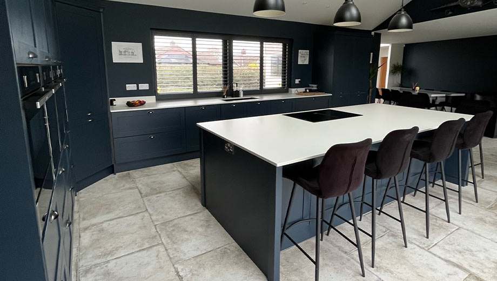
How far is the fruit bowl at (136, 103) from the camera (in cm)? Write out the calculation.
Edge pixels: (126, 104), (146, 102)
Actual span ≈ 30.4 cm
Apparent span = √((146 - 126)² + (104 - 102)²) = 20 px
Focal length ≈ 290 px
Depth = focal length · actual span / apparent span = 290 · 30.4 / 20 = 440.8 cm
